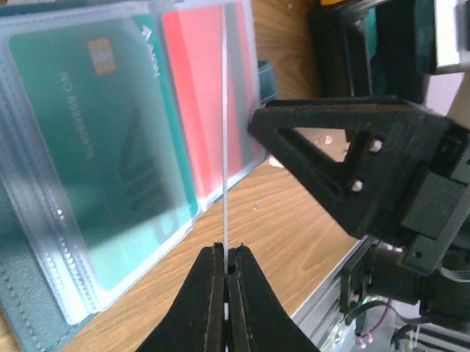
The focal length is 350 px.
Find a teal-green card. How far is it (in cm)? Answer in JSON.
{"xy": [96, 79], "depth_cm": 10.9}
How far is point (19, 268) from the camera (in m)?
0.096
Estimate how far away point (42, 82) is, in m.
0.095
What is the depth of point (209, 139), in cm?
15.9
